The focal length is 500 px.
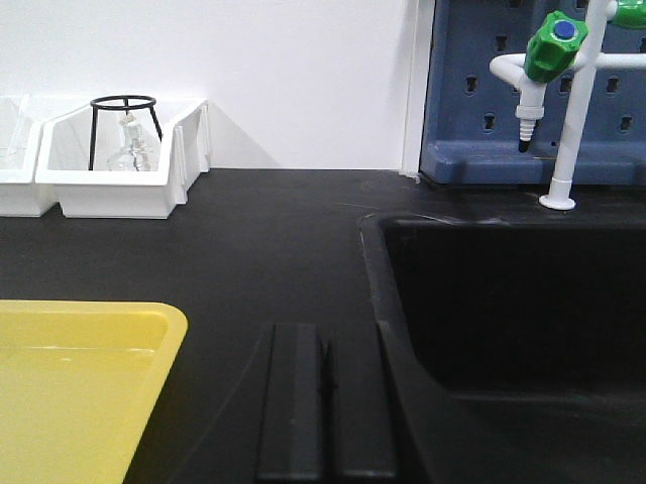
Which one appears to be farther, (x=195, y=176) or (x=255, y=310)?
(x=195, y=176)

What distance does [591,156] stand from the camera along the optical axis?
71.3cm

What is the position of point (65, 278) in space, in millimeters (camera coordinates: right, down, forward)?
(-244, 49, 480)

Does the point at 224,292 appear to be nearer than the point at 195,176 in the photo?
Yes

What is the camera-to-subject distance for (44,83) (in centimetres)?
77.4

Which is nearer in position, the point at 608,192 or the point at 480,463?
the point at 480,463

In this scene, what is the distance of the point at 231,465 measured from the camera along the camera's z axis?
7.2 cm

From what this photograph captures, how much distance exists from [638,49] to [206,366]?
74.6 cm

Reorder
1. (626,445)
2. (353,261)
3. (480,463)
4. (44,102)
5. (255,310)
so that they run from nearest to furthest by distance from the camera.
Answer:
(480,463), (255,310), (353,261), (626,445), (44,102)

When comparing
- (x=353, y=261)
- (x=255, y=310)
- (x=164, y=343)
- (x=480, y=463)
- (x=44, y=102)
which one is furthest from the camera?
(x=44, y=102)

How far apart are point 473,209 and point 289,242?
0.25 m

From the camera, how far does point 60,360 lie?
0.37 meters

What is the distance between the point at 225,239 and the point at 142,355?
0.20 m

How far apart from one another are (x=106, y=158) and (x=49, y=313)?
336mm

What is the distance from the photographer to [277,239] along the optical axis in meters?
0.56

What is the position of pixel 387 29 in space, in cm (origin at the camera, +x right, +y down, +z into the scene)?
(9.7, -29.4, 74.3)

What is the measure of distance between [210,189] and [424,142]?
0.33 m

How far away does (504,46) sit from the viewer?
72.5cm

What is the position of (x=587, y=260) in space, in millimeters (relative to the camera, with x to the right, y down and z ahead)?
(339, 42, 641)

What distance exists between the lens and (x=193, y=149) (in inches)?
29.65

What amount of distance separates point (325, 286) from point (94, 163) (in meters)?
0.39

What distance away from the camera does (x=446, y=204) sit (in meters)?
0.64

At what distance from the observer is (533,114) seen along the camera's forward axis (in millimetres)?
531
